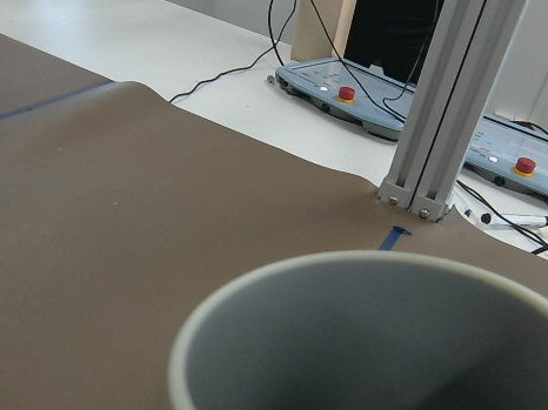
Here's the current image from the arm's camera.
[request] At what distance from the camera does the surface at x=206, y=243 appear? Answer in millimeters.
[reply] 450 millimeters
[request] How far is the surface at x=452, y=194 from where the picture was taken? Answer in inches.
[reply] 20.7 inches
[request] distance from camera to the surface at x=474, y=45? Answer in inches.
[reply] 17.3 inches
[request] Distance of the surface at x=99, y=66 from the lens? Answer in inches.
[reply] 40.0 inches
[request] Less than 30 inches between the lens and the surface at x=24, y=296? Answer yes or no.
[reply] yes
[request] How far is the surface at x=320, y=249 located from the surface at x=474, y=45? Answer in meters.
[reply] 0.211 meters
